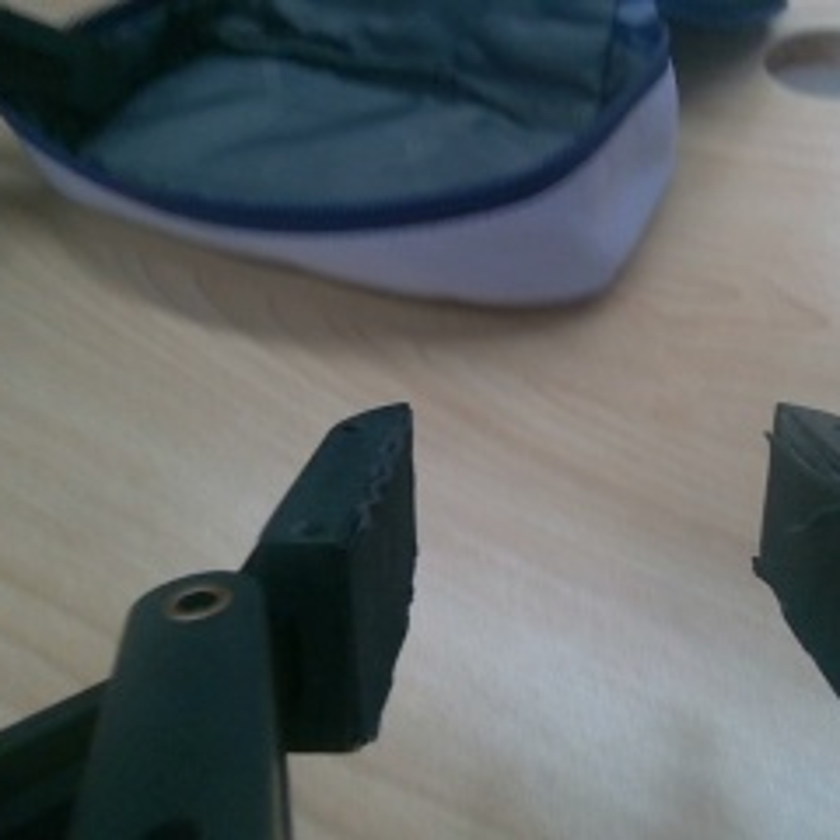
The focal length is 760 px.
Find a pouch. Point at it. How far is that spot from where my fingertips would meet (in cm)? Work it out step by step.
Where the fingertips would meet: at (587, 463), depth ≈ 11.2 cm
Pouch: at (418, 148), depth ≈ 25.6 cm
Forward = object depth − fingertip depth = 25.6 − 11.2 = 14.4 cm
Right of the fingertips ≈ -4.6 cm
Down from the fingertips ≈ -9.8 cm
Total distance = √(forward² + right² + down²) = √(14.4² + (-4.6)² + (-9.8)²) = 18.0 cm
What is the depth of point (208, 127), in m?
0.274
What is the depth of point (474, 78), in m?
0.276
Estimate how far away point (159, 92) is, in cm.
28.8
